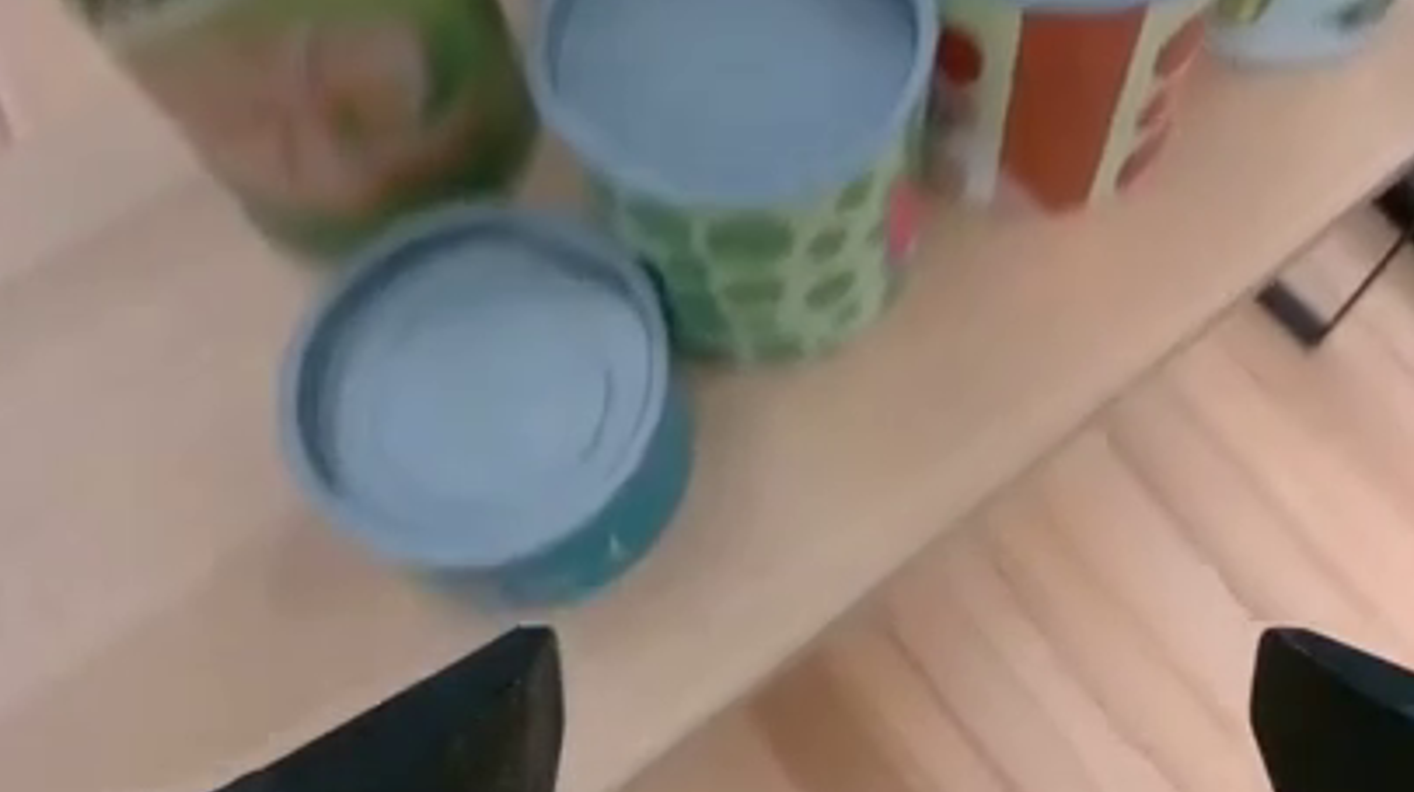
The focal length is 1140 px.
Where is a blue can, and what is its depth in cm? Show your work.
Location: (490, 430)
Edges: (424, 571), (572, 220)
Size in the image = √((572 − 424)² + (571 − 220)²) = 381 px
Actual size ≈ 6.2 cm
Depth = focal length × actual size ÷ size in the image = 1140 × 6.2 ÷ 381 = 18.6 cm
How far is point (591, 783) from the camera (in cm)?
19.1
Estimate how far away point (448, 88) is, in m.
0.198
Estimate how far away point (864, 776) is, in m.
0.330
